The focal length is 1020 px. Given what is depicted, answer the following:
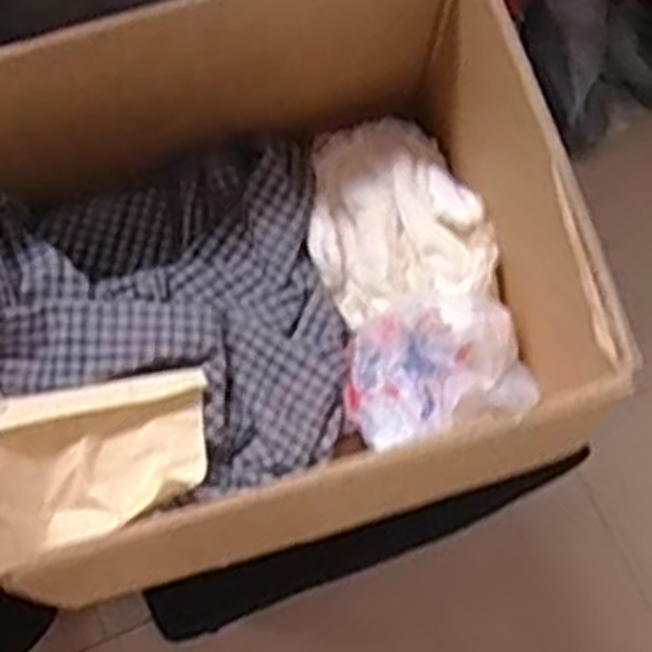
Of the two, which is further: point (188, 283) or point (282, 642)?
point (282, 642)

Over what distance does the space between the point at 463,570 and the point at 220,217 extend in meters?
0.614

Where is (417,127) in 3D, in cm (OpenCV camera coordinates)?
(6.5, -14.2, 73.1)

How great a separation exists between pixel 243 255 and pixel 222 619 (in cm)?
27.9

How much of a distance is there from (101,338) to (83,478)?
89mm

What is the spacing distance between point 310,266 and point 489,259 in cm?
12.7

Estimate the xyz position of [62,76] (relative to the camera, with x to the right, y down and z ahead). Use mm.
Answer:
(-153, -145, 579)

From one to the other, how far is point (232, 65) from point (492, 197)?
0.632 ft

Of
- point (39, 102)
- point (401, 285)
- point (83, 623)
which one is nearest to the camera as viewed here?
point (39, 102)

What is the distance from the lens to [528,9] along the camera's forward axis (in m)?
1.267

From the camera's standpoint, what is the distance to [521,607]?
3.905 ft

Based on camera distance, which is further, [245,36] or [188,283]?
[188,283]

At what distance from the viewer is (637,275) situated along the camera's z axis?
1236 mm

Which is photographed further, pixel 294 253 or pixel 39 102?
pixel 294 253

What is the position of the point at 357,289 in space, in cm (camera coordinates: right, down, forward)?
(2.2, -2.6, 71.6)

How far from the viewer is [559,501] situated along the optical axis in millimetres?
1184

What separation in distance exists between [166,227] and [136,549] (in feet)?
0.957

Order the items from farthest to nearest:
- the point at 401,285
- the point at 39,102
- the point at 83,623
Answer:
the point at 83,623, the point at 401,285, the point at 39,102

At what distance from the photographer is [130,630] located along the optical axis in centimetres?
115.8

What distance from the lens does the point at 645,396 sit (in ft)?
3.925

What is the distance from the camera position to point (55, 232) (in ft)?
2.377

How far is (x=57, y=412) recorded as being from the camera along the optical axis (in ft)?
2.020

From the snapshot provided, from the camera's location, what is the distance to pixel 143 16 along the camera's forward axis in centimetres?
55.9
